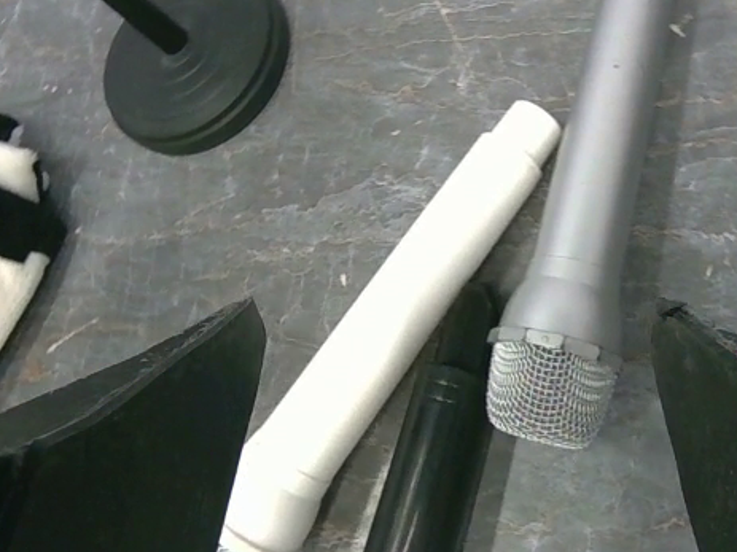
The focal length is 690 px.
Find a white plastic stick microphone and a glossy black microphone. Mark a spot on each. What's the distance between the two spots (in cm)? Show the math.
White plastic stick microphone: pixel (298, 449), depth ≈ 25.9 cm
Glossy black microphone: pixel (421, 525), depth ≈ 24.3 cm
Offset across the image ≈ 5.2 cm
Depth offset = 25.9 - 24.3 = 1.6 cm
Straight-line distance = √(offset across the image² + depth offset²) = √(5.2² + 1.6²) = 5.4 cm
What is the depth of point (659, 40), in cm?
27.8
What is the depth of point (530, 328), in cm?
23.6
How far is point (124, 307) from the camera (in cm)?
34.8
